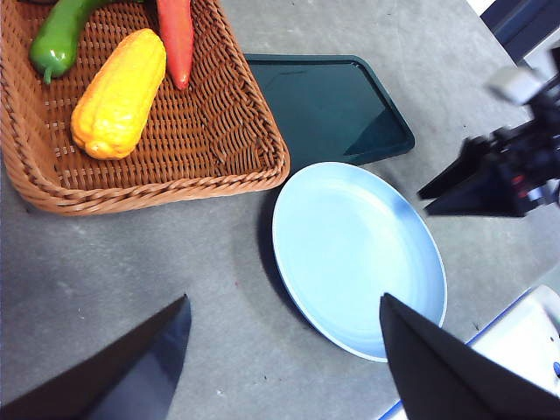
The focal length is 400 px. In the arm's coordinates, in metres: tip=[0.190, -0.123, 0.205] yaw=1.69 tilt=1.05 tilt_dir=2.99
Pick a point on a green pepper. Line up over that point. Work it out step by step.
Green pepper: at (53, 52)
Going straight down, the gripper lands at: (166, 411)
Offset right in the picture ~ -0.136 m
Offset up in the picture ~ 0.227 m
Picture right, in the arm's axes = (cos(yaw), sin(yaw)) = (cos(1.69), sin(1.69)) = (-0.119, 0.993)
Picture up, in the arm's axes = (-sin(yaw), cos(yaw)) = (-0.993, -0.119)
Move = offset right * picture right + offset up * picture up = -0.136 * (-0.119, 0.993) + 0.227 * (-0.993, -0.119) = (-0.209, -0.162) m
Goal = tip + move = (0.190, -0.123) + (-0.209, -0.162) = (-0.019, -0.285) m
Distance to move = sqrt((-0.209)**2 + (-0.162)**2) = 0.264 m
Lined up already (within 0.02 m)? 0.264 >= 0.02, so no
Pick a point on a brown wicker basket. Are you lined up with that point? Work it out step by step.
Brown wicker basket: at (211, 143)
Going straight down, the gripper lands at: (166, 411)
Offset right in the picture ~ -0.003 m
Offset up in the picture ~ 0.220 m
Picture right, in the arm's axes = (cos(yaw), sin(yaw)) = (cos(1.69), sin(1.69)) = (-0.119, 0.993)
Picture up, in the arm's axes = (-sin(yaw), cos(yaw)) = (-0.993, -0.119)
Move = offset right * picture right + offset up * picture up = -0.003 * (-0.119, 0.993) + 0.220 * (-0.993, -0.119) = (-0.218, -0.029) m
Goal = tip + move = (0.190, -0.123) + (-0.218, -0.029) = (-0.028, -0.152) m
Distance to move = sqrt((-0.218)**2 + (-0.029)**2) = 0.220 m
Lined up (within 0.02 m)? 0.220 >= 0.02, so no
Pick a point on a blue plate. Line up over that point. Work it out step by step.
Blue plate: at (353, 242)
Going straight down, the gripper lands at: (166, 411)
Offset right in the picture ~ 0.160 m
Offset up in the picture ~ 0.166 m
Picture right, in the arm's axes = (cos(yaw), sin(yaw)) = (cos(1.69), sin(1.69)) = (-0.119, 0.993)
Picture up, in the arm's axes = (-sin(yaw), cos(yaw)) = (-0.993, -0.119)
Move = offset right * picture right + offset up * picture up = 0.160 * (-0.119, 0.993) + 0.166 * (-0.993, -0.119) = (-0.184, 0.139) m
Goal = tip + move = (0.190, -0.123) + (-0.184, 0.139) = (0.006, 0.016) m
Distance to move = sqrt((-0.184)**2 + 0.139**2) = 0.231 m
Lined up already (within 0.02 m)? 0.231 >= 0.02, so no
